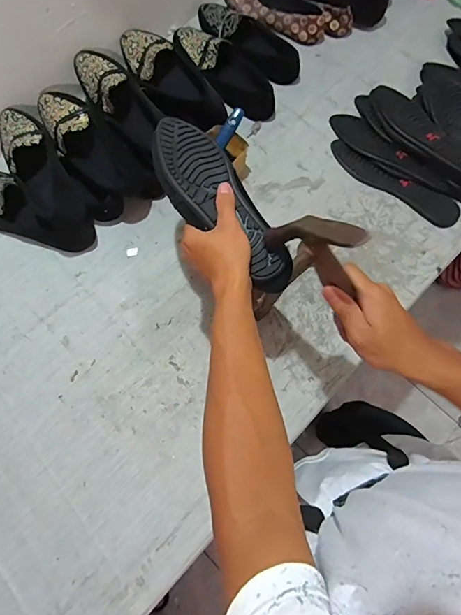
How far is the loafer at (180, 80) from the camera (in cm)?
69.4
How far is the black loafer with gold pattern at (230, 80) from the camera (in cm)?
75.6
